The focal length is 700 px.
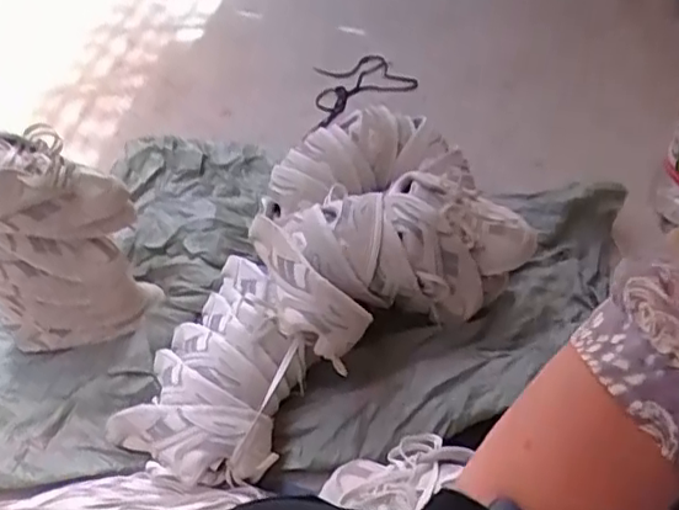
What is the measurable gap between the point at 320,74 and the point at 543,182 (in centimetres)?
72.6

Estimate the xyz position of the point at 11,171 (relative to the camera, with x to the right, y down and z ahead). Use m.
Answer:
(-0.439, -0.111, 0.936)

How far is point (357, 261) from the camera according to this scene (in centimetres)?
91.7

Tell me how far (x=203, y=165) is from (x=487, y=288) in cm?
61.0

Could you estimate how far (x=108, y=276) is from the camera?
1.083m

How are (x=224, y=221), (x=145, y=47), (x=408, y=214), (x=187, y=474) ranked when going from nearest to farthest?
1. (x=187, y=474)
2. (x=408, y=214)
3. (x=224, y=221)
4. (x=145, y=47)

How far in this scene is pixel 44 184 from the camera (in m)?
0.948

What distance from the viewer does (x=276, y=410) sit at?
929 mm

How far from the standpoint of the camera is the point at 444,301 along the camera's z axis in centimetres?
101.2

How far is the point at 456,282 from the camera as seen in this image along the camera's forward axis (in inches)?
39.70

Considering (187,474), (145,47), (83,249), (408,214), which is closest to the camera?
(187,474)

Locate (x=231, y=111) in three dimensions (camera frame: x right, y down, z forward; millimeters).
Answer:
(-246, -327, 1602)

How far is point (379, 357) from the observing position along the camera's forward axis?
1.082 metres

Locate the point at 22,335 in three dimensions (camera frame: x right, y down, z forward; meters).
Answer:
(-0.494, 0.126, 1.089)

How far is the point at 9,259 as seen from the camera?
1.001 m

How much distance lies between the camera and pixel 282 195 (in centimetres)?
111.0

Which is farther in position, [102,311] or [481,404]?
[102,311]

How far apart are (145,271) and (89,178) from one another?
0.739 ft

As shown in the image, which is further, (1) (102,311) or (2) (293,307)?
(1) (102,311)

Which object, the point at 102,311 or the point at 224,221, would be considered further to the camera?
the point at 224,221

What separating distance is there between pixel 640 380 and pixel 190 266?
0.975m

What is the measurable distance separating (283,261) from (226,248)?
0.327m

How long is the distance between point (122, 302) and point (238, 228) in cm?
24.2
